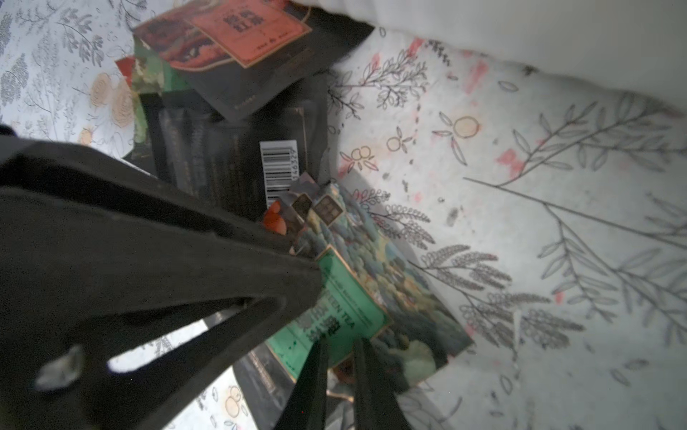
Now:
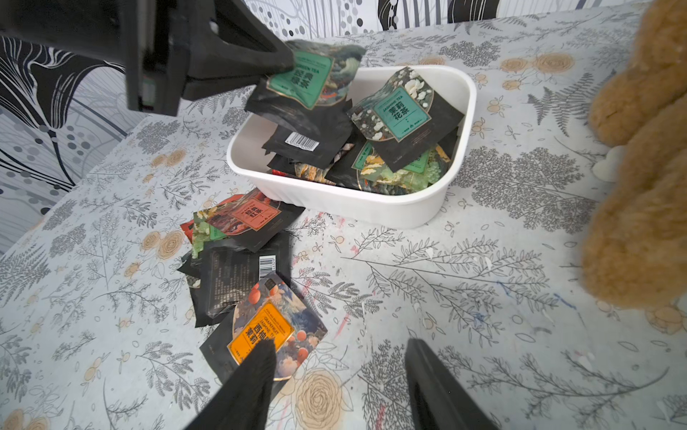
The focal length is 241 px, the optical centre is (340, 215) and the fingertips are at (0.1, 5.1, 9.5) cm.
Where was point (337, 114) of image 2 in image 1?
out of view
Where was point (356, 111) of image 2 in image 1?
out of view
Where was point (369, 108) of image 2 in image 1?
out of view
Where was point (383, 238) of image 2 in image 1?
[622, 140]
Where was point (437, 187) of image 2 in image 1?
out of view
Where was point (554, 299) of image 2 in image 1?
out of view
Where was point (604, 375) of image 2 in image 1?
out of view
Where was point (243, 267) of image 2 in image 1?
[230, 165]
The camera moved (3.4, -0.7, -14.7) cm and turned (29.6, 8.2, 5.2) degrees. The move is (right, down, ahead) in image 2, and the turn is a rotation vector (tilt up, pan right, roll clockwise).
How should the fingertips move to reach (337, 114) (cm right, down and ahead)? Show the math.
In image 1: out of view, so can't triangulate
Estimated depth ~ 25.1 cm
Right of the camera ~ -0.3 cm
Down from the camera ~ -9.8 cm
From the fingertips = (right, down, depth) - fingertips = (-0.3, -9.8, 25.1) - (0.1, 5.1, 9.5) = (-0.4, -14.9, 15.6) cm
Is that point where the fingertips would close? no
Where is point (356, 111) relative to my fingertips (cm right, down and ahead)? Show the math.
In image 1: out of view, so can't triangulate
Estimated depth ~ 25.7 cm
Right of the camera ~ 1.8 cm
Down from the camera ~ -10.3 cm
From the fingertips = (right, down, depth) - fingertips = (1.8, -10.3, 25.7) - (0.1, 5.1, 9.5) = (1.7, -15.4, 16.2) cm
Is that point where the fingertips would close? no
